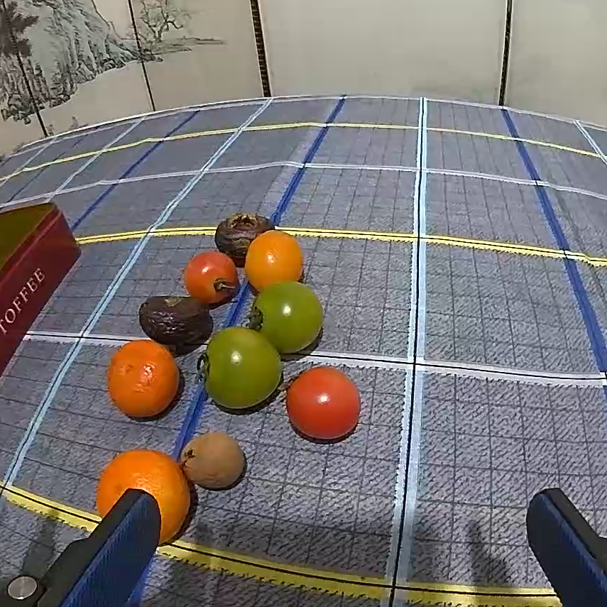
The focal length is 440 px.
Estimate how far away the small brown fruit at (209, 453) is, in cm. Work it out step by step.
Actual size ≈ 2.5 cm
Edges: (200, 434), (227, 489)
Size in pixels = √((227 − 200)² + (489 − 434)²) = 61 px
Depth = focal length × actual size ÷ size in pixels = 440 × 2.5 ÷ 61 = 18.0 cm
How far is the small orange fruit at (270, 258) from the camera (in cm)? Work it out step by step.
Actual size ≈ 3.4 cm
Edges: (244, 266), (302, 250)
Size in pixels = √((302 − 244)² + (266 − 250)²) = 60 px
Depth = focal length × actual size ÷ size in pixels = 440 × 3.4 ÷ 60 = 24.9 cm
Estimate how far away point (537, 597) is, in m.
0.141
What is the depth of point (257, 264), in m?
0.235
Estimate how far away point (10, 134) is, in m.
1.109
